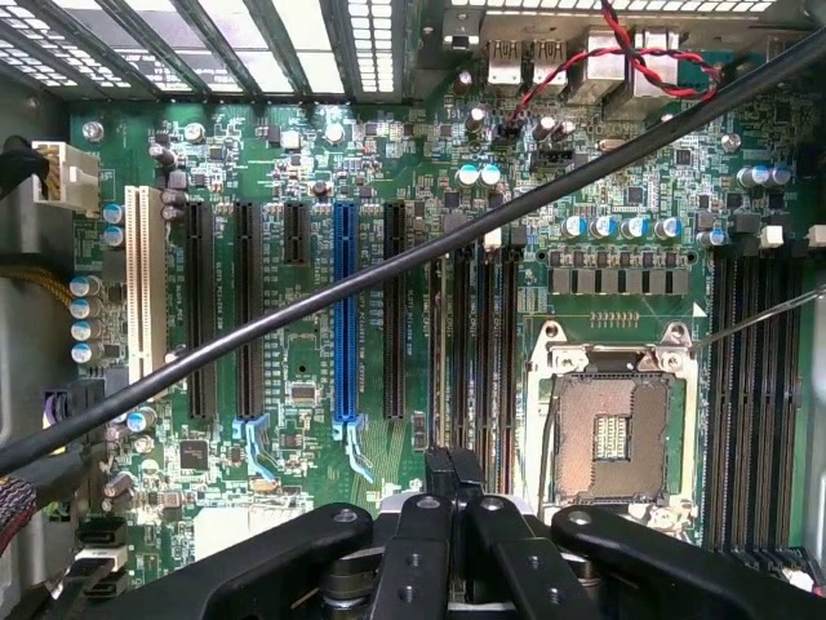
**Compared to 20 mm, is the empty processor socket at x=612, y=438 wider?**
Yes

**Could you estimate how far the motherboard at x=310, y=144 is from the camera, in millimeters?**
214 mm from the camera.

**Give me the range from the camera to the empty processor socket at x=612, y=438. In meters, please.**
Its depth is about 0.223 m.

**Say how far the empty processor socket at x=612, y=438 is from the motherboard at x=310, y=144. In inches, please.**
7.2 in

